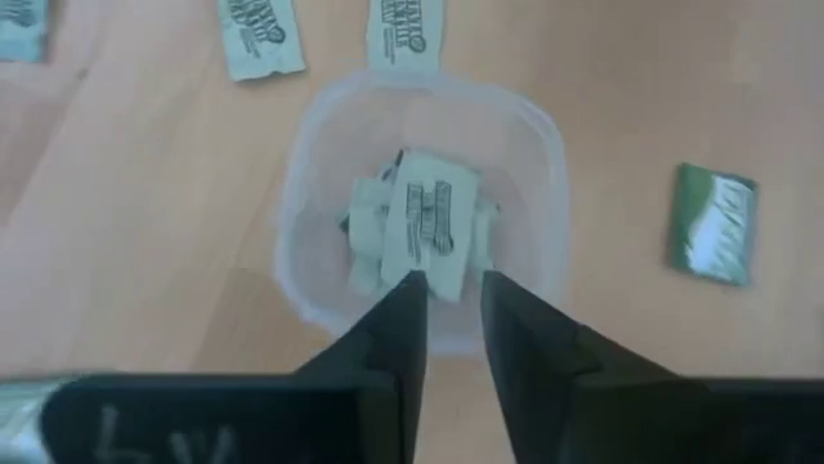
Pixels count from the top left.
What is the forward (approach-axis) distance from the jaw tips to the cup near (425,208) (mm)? 67
